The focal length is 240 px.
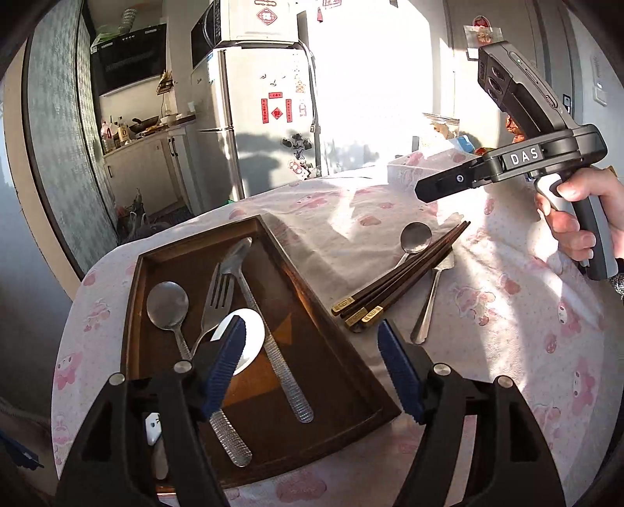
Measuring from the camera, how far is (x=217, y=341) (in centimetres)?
9.2

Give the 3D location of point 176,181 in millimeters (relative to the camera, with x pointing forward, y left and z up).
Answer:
(1739, 1130, 650)

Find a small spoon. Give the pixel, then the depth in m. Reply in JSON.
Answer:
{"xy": [416, 237], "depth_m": 0.276}

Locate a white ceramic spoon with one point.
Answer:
(249, 343)

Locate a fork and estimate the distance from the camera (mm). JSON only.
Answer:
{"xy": [218, 291], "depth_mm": 208}

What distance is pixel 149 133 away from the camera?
1410mm

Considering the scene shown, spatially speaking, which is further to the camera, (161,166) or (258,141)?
(161,166)

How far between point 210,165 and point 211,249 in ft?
2.651

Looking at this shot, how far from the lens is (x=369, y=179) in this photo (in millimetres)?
464

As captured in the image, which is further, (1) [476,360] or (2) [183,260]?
(2) [183,260]

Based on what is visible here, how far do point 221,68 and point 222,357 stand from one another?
863 mm

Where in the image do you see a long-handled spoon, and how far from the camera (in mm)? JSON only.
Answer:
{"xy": [269, 343], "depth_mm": 159}

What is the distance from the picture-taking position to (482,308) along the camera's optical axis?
0.620ft

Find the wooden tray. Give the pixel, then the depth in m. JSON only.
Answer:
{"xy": [346, 374], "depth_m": 0.149}

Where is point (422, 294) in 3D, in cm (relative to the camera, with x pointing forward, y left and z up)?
(21.4, -11.0, -3.5)

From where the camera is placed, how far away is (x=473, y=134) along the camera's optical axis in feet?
3.456

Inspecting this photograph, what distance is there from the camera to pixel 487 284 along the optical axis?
211mm

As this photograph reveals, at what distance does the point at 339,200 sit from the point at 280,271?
0.202m

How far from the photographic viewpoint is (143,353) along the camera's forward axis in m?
0.162

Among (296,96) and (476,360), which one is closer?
(476,360)

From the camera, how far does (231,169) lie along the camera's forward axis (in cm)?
78.7

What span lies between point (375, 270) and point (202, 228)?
262mm

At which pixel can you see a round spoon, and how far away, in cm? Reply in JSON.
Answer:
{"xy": [168, 304], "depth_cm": 19.5}
